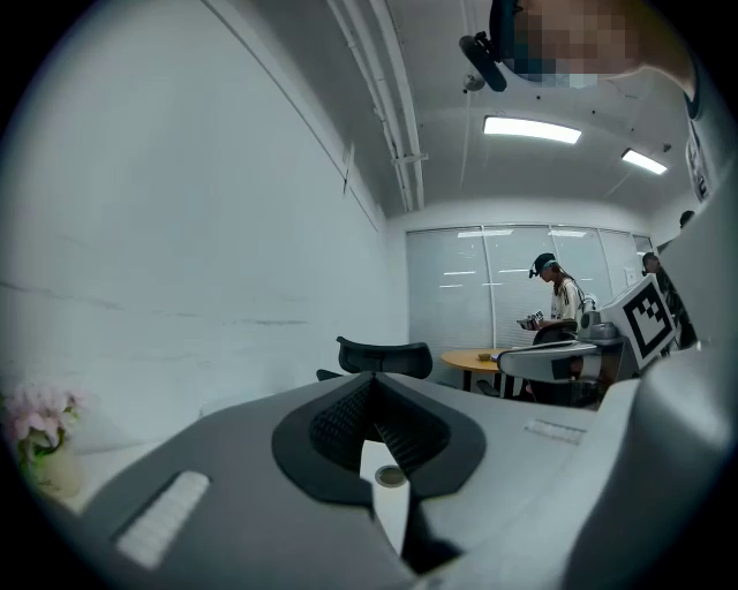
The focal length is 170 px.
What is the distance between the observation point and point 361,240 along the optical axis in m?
1.438

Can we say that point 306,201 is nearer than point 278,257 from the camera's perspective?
No

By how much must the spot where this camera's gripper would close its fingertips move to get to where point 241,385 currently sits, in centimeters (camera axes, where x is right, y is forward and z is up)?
(-40.7, 32.0, -23.5)

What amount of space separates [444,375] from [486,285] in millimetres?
1194

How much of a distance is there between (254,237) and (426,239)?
208.0cm

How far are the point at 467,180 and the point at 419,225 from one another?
3.441ft

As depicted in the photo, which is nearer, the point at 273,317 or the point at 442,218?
the point at 273,317

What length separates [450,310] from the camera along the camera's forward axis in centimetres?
197.4

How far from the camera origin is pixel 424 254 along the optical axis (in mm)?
2157

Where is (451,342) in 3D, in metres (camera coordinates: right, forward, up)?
(0.959, 1.916, -0.595)

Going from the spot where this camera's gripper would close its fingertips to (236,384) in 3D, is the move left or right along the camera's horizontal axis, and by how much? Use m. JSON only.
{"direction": "left", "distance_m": 0.413}

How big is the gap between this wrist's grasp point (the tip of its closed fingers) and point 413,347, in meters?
0.406

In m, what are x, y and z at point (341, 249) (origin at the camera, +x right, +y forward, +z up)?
(-0.187, 1.111, 0.284)

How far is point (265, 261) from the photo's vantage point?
0.563 m

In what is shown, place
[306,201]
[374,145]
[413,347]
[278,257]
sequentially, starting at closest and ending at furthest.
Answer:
1. [413,347]
2. [278,257]
3. [306,201]
4. [374,145]

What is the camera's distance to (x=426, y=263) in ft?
7.010

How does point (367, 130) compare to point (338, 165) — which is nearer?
point (338, 165)

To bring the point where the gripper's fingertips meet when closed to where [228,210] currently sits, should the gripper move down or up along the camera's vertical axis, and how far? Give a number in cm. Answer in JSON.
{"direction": "up", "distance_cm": 30.4}

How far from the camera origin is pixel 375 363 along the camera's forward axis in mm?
466

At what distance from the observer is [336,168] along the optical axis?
3.388 ft

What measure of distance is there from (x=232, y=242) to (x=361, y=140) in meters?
1.961

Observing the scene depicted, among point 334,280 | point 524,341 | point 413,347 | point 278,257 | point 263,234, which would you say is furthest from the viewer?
point 524,341

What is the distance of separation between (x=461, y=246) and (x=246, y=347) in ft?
7.656

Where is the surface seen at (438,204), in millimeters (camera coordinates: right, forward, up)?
(945, 2174, 1226)

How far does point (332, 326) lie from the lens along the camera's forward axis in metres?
0.968

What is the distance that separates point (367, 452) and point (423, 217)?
2468 millimetres

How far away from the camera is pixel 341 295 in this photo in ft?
3.588
